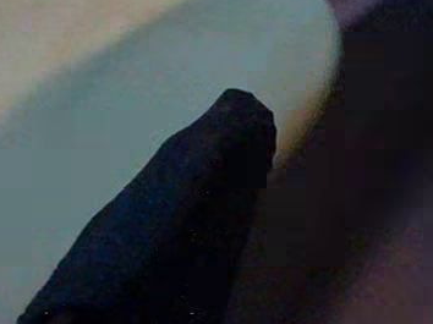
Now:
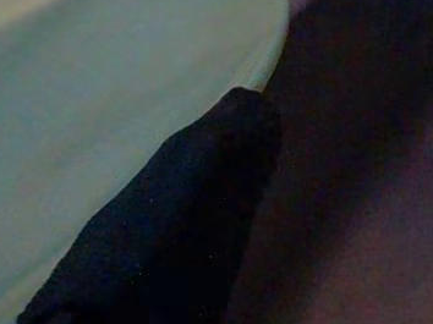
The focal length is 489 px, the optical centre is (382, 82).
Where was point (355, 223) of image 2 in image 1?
[389, 242]
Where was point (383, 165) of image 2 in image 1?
[416, 187]
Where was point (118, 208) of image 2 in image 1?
on the gripper
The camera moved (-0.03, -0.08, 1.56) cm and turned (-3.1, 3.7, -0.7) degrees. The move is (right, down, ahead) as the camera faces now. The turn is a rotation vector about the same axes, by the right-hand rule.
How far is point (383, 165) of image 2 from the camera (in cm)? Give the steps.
In image 1: (416, 187)
Lens distortion: small
With the camera's turn undone = (416, 187) rotated by (3.1, -3.7, 0.7) degrees = (383, 160)
Disparity in y = 160 - 165 = -5 px, too small to triangulate
Depth ≈ 30.3 cm
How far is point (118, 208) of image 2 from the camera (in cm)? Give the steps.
In image 1: it moves with the camera, so can't triangulate
Depth ≈ 6.4 cm
